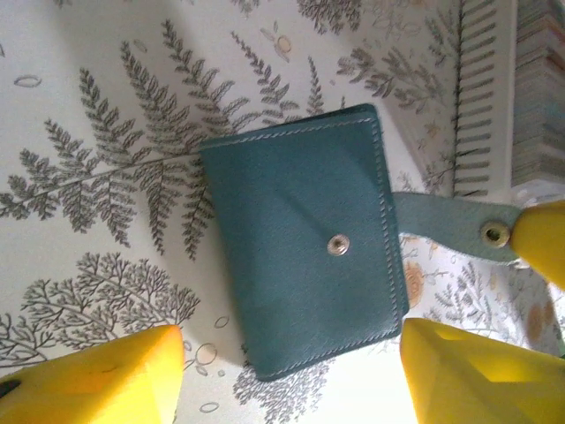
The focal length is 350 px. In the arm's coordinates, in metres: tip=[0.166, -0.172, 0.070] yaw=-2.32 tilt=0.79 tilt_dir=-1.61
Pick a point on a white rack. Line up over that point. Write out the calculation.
White rack: at (511, 88)
Where the gripper would land: (204, 301)
Offset right in the picture ≈ 0.190 m
Offset up in the picture ≈ 0.115 m
Picture right, in the arm's axes = (cos(yaw), sin(yaw)) = (cos(-2.32), sin(-2.32)) = (-0.681, -0.732)
Picture up, in the arm's axes = (-sin(yaw), cos(yaw)) = (0.732, -0.681)
Move = offset right × picture right + offset up × picture up = 0.190 × (-0.681, -0.732) + 0.115 × (0.732, -0.681) = (-0.045, -0.217) m
New position = tip + move = (0.166, -0.172) + (-0.045, -0.217) = (0.121, -0.389) m
Length of the move = √((-0.045)² + (-0.217)²) = 0.222 m
Lined up already (within 0.02 m)? 0.222 ≥ 0.02, so no
